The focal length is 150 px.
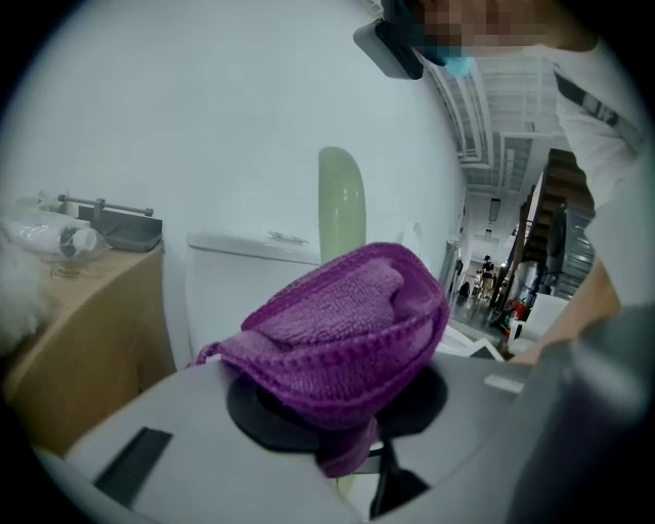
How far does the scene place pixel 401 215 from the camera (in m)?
0.90

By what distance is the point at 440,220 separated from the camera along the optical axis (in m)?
1.47

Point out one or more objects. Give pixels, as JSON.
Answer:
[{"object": "purple cloth", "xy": [343, 338]}]

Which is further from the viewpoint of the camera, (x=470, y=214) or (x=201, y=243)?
(x=470, y=214)

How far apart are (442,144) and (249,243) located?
204.0 centimetres

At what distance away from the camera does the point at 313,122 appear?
1.325 ft

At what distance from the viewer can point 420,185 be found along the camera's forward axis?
994mm

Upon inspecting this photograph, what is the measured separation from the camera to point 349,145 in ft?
1.81

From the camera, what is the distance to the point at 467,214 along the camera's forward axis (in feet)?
9.13

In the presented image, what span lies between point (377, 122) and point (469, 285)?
5.76 m

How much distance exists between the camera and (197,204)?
0.28 metres

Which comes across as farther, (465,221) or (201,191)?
(465,221)

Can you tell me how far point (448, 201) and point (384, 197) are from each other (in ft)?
4.93

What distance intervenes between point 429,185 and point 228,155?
1.41 m

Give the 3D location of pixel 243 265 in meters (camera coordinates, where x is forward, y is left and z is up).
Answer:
(0.237, 0.144, -0.007)

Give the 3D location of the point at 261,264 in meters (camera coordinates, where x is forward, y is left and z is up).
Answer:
(0.255, 0.119, -0.006)

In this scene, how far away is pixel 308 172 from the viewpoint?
435 millimetres

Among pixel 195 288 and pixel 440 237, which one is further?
pixel 440 237
